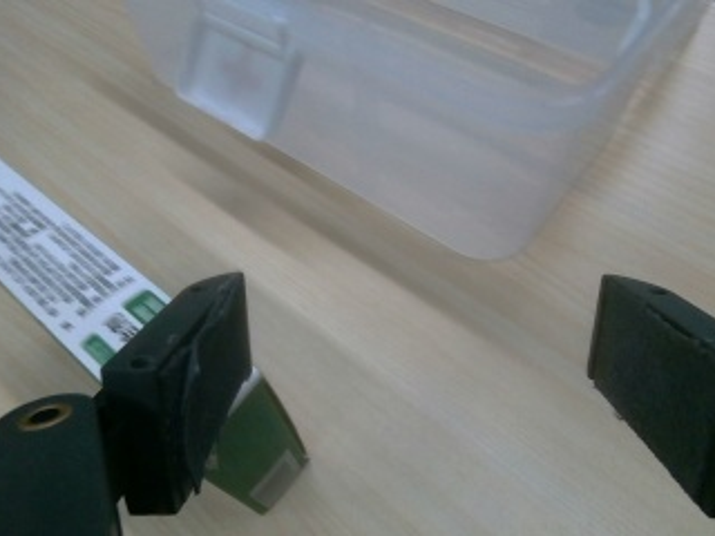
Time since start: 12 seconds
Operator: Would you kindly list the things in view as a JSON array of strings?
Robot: ["clear plastic container", "green and white printed box", "dark gripper fingers", "light wood-grain surface"]
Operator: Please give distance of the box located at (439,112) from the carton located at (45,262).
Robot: Close to 6.0 inches.
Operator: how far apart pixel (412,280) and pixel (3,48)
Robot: About 14.9 inches apart.
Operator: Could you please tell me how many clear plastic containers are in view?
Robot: There is one clear plastic container.
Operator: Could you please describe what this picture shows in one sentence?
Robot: A dark two-fingered gripper is held above a light wood-grain surface, with a green and white printed box and a clear plastic container nearby.
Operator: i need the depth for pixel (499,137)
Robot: Maybe 7.7 inches.
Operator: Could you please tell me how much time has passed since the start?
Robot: 12 seconds
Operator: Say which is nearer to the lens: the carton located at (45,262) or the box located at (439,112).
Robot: The carton is the nearer one.
